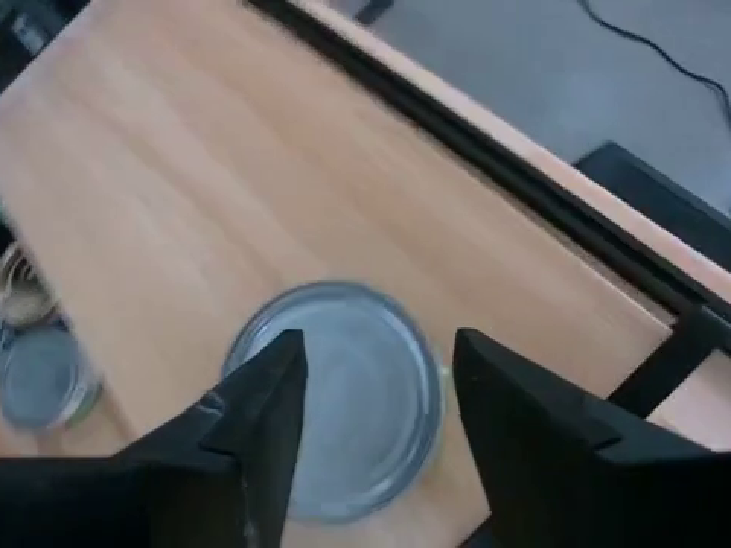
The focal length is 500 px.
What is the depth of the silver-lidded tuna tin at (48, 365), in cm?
41.0
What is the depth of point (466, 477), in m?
0.18
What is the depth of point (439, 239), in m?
0.22
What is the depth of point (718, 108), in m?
1.15
